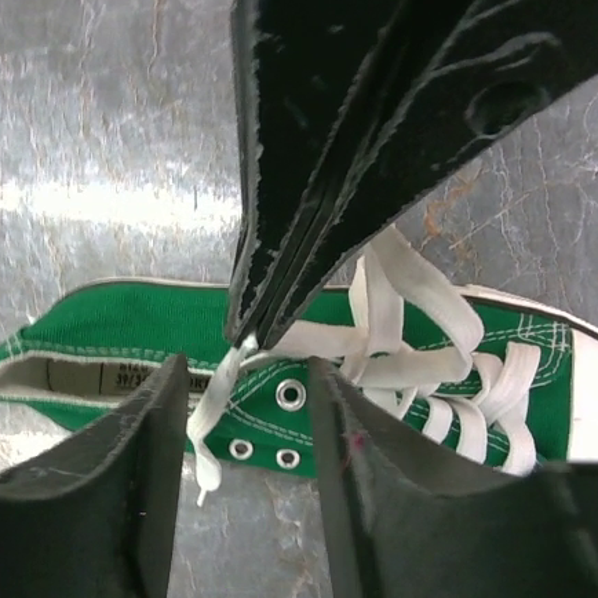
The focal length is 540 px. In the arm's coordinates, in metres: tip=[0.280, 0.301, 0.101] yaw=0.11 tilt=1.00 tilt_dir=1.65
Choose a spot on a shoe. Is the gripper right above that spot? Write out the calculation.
Shoe: at (503, 378)
Where the gripper would land: (245, 377)
Error right in the image ≈ 0.089 m
Error up in the image ≈ -0.002 m
Image right, in the arm's axes = (cos(yaw), sin(yaw)) = (cos(0.11), sin(0.11)) = (0.994, 0.110)
Image up, in the arm's axes = (-sin(yaw), cos(yaw)) = (-0.110, 0.994)
Move = error right * image right + error up * image up = 0.089 * (0.994, 0.110) + (-0.002) * (-0.110, 0.994) = (0.089, 0.008) m
Target = tip + move = (0.280, 0.301) + (0.089, 0.008) = (0.369, 0.309) m
Length of the move = sqrt(0.089^2 + 0.008^2) = 0.089 m
Lined up (within 0.02 m)? 0.089 >= 0.02, so no
